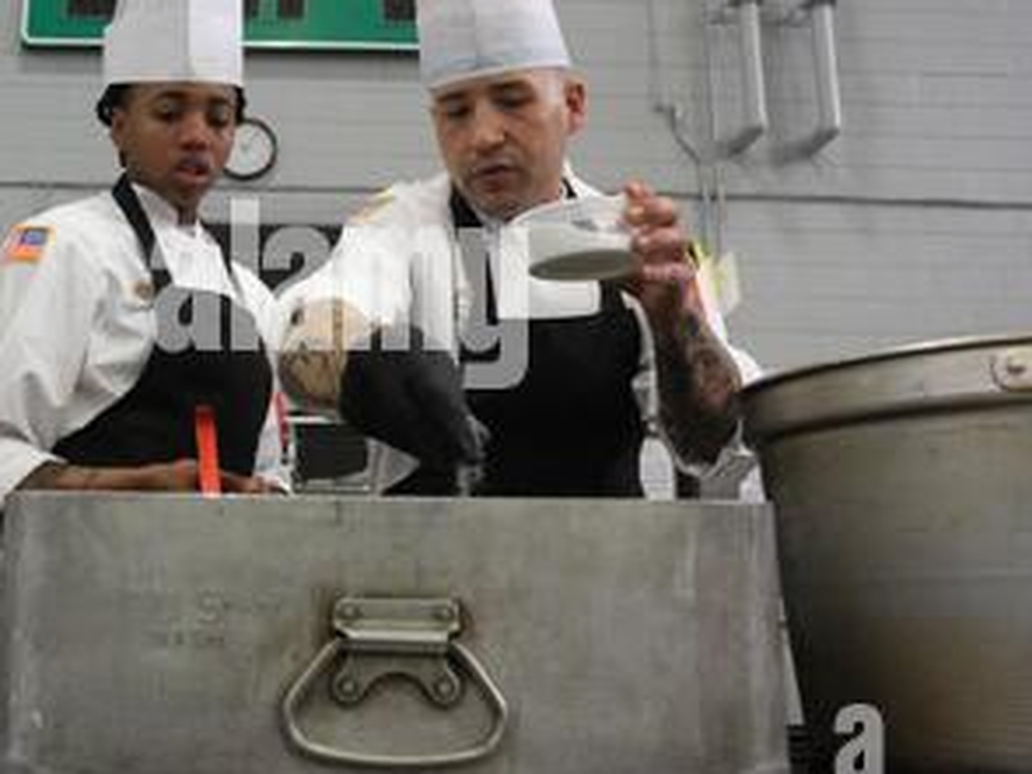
In the depth comparison of the stainless steel equipment at (390,663) and the white bowl at (578,239), the closer one is the stainless steel equipment.
Of the white chef coat at (439,299) and the black glove at (411,397), the lower depth value goes to the black glove.
Weighing point (477,278) against point (918,379) for camera distance, the nearer is point (918,379).
Point (502,351) is at a depth of 6.1 feet.
A string stretched from the white chef coat at (439,299) to the white bowl at (578,239) would measure 1.1 feet.
The distance between the lens and point (484,379) is 6.1 feet.
The straight-line distance between the stainless steel equipment at (390,663) and the black glove at (411,397) is 1.1 feet.
